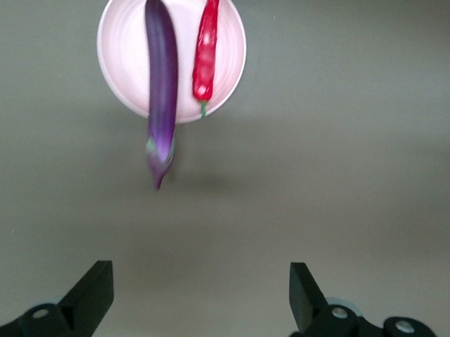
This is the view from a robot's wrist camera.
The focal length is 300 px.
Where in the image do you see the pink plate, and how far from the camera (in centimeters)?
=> 123,51, 41.4 cm
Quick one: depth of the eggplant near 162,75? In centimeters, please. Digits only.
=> 38.7
